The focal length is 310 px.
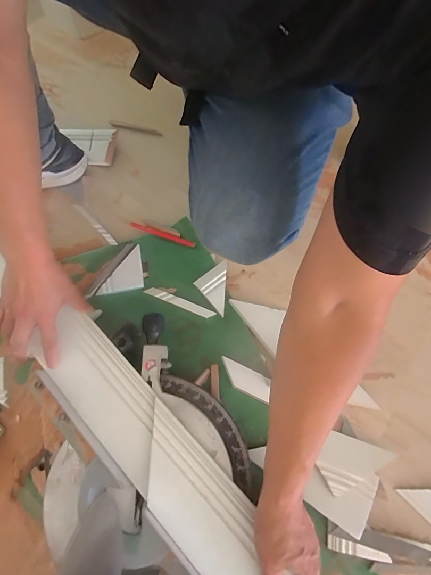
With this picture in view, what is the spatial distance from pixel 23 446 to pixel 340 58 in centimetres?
65.9

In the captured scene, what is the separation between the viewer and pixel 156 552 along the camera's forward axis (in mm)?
391

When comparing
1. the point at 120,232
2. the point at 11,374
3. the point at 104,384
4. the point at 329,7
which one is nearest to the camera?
the point at 329,7

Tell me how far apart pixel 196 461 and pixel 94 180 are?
0.625m

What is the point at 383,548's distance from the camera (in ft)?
1.557

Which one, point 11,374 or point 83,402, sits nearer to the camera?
point 83,402

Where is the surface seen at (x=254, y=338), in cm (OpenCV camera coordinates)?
(7.4, 9.9, 59.3)

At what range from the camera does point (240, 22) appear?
0.222 metres

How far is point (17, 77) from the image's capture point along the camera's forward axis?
33.6cm

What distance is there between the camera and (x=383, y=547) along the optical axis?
47.5cm

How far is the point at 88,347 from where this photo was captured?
0.488m

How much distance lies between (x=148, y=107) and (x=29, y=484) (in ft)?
3.601

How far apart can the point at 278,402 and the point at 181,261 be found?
375mm

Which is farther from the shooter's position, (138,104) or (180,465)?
(138,104)

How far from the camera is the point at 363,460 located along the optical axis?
19.80 inches

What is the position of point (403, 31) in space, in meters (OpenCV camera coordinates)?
(0.109, -0.149, 0.179)

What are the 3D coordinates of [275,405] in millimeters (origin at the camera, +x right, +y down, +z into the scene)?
(71, 139, 363)

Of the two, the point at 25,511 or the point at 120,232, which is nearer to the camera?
the point at 25,511

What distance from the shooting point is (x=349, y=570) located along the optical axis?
1.557ft

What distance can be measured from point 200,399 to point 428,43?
485mm

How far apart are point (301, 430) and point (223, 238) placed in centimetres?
23.2

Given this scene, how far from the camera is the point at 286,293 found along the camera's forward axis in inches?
25.77

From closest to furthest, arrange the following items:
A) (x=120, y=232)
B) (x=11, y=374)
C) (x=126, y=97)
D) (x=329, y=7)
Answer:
(x=329, y=7) < (x=11, y=374) < (x=120, y=232) < (x=126, y=97)
